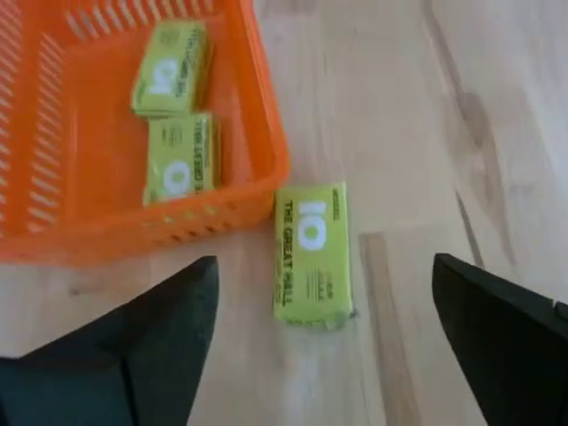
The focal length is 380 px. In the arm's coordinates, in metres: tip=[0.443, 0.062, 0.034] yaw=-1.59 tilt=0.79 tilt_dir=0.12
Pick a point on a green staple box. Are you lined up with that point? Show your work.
Green staple box: at (312, 288)
Going straight down, the gripper lands at: (339, 299)
Gap right in the picture ~ -0.010 m
Gap up in the picture ~ 0.005 m
Picture right, in the arm's axes = (cos(yaw), sin(yaw)) = (cos(-1.59), sin(-1.59)) = (-0.019, -1.000)
Picture up, in the arm's axes = (-sin(yaw), cos(yaw)) = (1.000, -0.019)
Move = gap right * picture right + gap up * picture up = -0.010 * (-0.019, -1.000) + 0.005 * (1.000, -0.019) = (0.005, 0.010) m
New position = tip + move = (0.443, 0.062) + (0.005, 0.010) = (0.448, 0.072) m
Distance to move = sqrt(0.005**2 + 0.010**2) = 0.011 m
Lined up (within 0.02 m)? 0.011 < 0.02, so yes
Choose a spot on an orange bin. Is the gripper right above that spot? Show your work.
Orange bin: at (36, 141)
Going straight down, the gripper lands at: (339, 299)
Gap right in the picture ~ -0.130 m
Gap up in the picture ~ 0.069 m
Picture right, in the arm's axes = (cos(yaw), sin(yaw)) = (cos(-1.59), sin(-1.59)) = (-0.019, -1.000)
Picture up, in the arm's axes = (-sin(yaw), cos(yaw)) = (1.000, -0.019)
Move = gap right * picture right + gap up * picture up = -0.130 * (-0.019, -1.000) + 0.069 * (1.000, -0.019) = (0.071, 0.129) m
New position = tip + move = (0.443, 0.062) + (0.071, 0.129) = (0.514, 0.191) m
Distance to move = sqrt(0.071**2 + 0.129**2) = 0.147 m
Lined up (within 0.02 m)? 0.147 >= 0.02, so no
